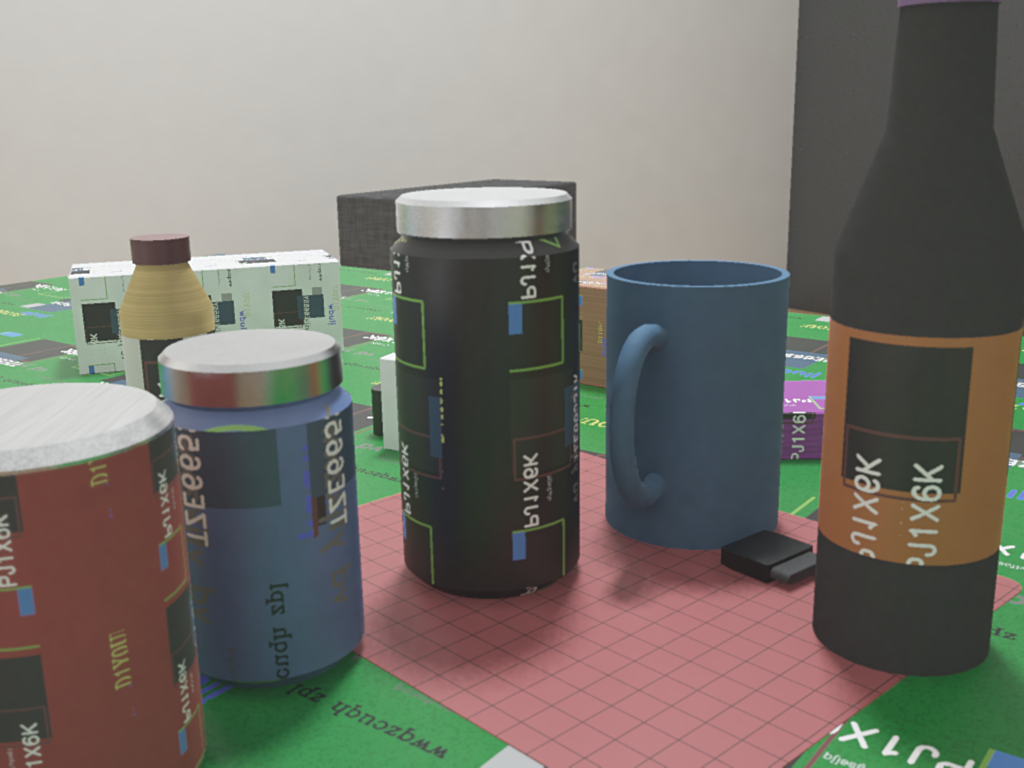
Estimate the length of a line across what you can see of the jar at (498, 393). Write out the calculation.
True span ≈ 7.0 cm
Edge pixels: (397, 393), (579, 393)
Apparent span = 579 − 397 = 182 px
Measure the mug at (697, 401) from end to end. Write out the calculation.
True span ≈ 13.7 cm
Edge pixels: (696, 549), (698, 260)
Apparent span = √((698 − 696)² + (549 − 260)²) = 289 px
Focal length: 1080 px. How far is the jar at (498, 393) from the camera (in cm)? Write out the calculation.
Depth = focal length × true span ÷ apparent span = 1080 × 7.0 ÷ 182 = 41.5 cm
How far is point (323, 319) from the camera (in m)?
0.84
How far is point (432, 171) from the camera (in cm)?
312.2
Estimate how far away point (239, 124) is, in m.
2.74
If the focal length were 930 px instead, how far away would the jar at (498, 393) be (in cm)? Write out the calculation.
Depth = focal length × true span ÷ apparent span = 930 × 7.0 ÷ 182 = 35.8 cm
